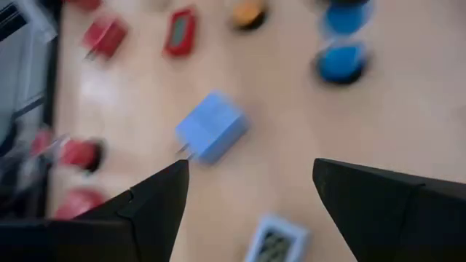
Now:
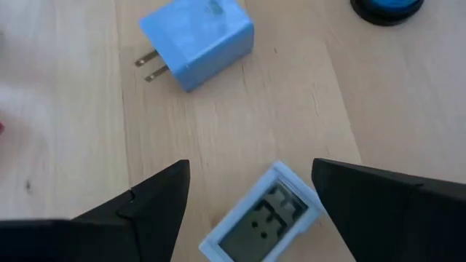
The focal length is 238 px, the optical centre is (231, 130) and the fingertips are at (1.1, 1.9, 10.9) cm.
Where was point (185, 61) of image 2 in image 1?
[206, 145]
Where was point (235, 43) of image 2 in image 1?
[234, 128]
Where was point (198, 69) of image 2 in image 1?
[214, 149]
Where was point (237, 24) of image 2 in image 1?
[233, 117]
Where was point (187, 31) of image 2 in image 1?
[205, 126]
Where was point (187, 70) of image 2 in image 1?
[208, 151]
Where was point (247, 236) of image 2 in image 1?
out of view
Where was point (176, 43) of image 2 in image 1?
[199, 136]
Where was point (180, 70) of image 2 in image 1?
[204, 152]
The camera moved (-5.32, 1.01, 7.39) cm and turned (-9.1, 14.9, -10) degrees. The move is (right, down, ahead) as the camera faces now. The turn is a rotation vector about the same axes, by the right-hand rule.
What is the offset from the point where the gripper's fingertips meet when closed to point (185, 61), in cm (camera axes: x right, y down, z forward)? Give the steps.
Match in image 1: (206, 145)
Lens distortion: small
With the camera's turn undone = (206, 145) rotated by (9.1, -14.9, 10) degrees = (141, 96)
Parallax in x = 141 - 185 = -44 px
Pixels from centre = 141 - 231 = -90 px
Depth = (focal length * move right - pixels from centre * move ahead) / parallax = (238 * (-5.32) - (-90) * 7.39) / (-44) = (-1266.16 - (-665.1)) / (-44) = -601.06 / (-44) = 13.7 cm
Right of the camera = (x - centre x) * depth / focal length = (185 - 231) * 13.7 / 238 = -2.6 cm
Down from the camera = (y - centre y) * depth / focal length = (61 - 130) * 13.7 / 238 = -4.0 cm
Offset = (right, down, depth) - fingertips = (-2.6, -4.0, 13.7) - (1.1, 1.9, 10.9) = (-3.7, -5.9, 2.8) cm
Would closing now pinch that exact spot? no
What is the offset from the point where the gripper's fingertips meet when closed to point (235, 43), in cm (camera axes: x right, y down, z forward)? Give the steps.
Match in image 1: (234, 128)
Lens distortion: small
With the camera's turn undone = (234, 128) rotated by (9.1, -14.9, 10) degrees = (174, 84)
Parallax in x = 174 - 235 = -61 px
Pixels from centre = 174 - 231 = -57 px
Depth = (focal length * move right - pixels from centre * move ahead) / parallax = (238 * (-5.32) - (-57) * 7.39) / (-61) = (-1266.16 - (-421.23)) / (-61) = -844.93 / (-61) = 13.9 cm
Right of the camera = (x - centre x) * depth / focal length = (235 - 231) * 13.9 / 238 = 0.2 cm
Down from the camera = (y - centre y) * depth / focal length = (43 - 130) * 13.9 / 238 = -5.1 cm
Offset = (right, down, depth) - fingertips = (0.2, -5.1, 13.9) - (1.1, 1.9, 10.9) = (-0.9, -7.0, 3.0) cm
Would closing now pinch that exact spot? no
